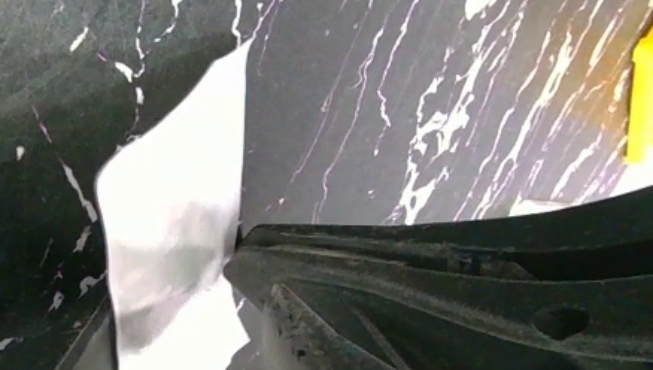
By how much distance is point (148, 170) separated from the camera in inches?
5.24

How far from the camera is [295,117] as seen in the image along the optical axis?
172mm

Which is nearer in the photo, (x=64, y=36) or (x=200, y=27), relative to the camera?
(x=64, y=36)

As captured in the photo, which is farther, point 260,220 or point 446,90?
point 446,90

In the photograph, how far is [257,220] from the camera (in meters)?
0.180

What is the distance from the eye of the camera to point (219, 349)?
0.196m

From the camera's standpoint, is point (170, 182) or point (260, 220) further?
point (260, 220)

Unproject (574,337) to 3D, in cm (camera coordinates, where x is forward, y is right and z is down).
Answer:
(12.8, 4.5, 2.8)

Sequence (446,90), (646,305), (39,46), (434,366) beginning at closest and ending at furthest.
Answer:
1. (39,46)
2. (646,305)
3. (434,366)
4. (446,90)

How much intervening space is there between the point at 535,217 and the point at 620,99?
1.243 feet

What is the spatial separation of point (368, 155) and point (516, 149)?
6.15 inches

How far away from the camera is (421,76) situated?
222 mm

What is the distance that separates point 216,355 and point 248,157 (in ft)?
0.232

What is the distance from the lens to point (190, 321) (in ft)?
0.568

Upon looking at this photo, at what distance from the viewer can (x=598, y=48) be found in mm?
385

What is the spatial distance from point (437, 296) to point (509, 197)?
0.850 feet

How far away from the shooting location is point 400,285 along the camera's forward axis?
146 millimetres

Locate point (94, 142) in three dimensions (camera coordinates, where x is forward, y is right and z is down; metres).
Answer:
(0.118, -0.044, -0.008)

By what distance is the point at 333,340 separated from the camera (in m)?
0.108

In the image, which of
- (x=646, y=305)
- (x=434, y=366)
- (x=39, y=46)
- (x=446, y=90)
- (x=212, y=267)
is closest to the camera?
(x=39, y=46)

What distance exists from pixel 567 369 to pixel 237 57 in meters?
0.089

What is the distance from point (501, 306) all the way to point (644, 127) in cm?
48.0

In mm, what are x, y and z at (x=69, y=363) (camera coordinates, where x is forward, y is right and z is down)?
(89, -38, 26)
